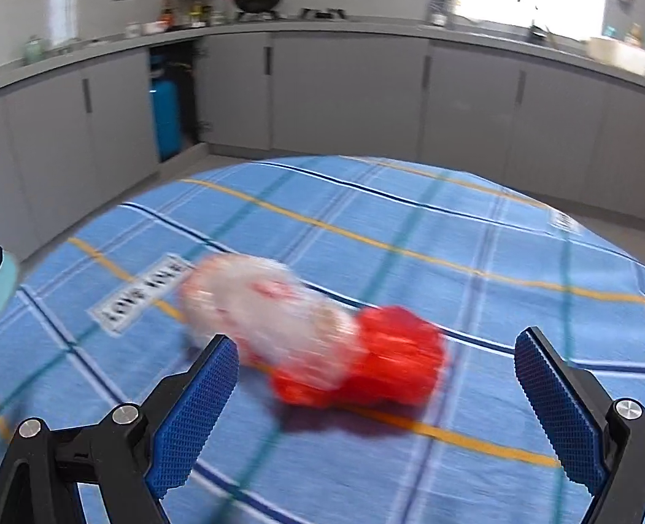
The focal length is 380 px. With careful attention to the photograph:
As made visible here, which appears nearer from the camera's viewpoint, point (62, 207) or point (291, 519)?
point (291, 519)

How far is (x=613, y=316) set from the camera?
0.747ft

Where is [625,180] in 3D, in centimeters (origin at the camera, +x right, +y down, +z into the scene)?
(144.4, -37.4, 136.5)

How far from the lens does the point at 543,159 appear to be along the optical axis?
1.500m

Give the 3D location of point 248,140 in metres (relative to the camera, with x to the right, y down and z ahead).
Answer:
(-0.431, -0.678, 2.057)

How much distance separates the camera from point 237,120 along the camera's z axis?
201.1cm

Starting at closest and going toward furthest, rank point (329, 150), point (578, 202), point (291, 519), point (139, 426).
point (139, 426)
point (291, 519)
point (578, 202)
point (329, 150)

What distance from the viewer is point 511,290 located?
27.3 centimetres

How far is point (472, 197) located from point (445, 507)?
33.1 centimetres

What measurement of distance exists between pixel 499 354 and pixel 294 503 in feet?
0.514

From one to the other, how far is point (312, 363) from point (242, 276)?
6.3 cm

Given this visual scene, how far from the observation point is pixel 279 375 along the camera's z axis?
18.0 cm

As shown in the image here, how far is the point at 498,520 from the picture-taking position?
136 millimetres

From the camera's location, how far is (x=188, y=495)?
0.154 metres

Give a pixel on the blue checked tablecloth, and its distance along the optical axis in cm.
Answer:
(501,309), 25.7 cm

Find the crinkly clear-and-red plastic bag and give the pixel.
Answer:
(310, 337)

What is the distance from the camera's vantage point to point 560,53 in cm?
119.2

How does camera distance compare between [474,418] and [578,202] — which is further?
[578,202]

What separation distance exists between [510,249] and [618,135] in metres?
1.612
